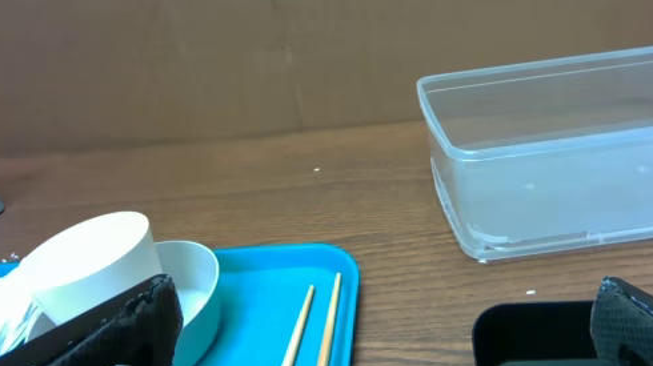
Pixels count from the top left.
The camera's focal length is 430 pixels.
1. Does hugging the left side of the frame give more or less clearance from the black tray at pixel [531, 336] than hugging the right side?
more
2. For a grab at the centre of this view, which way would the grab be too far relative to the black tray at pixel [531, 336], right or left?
left
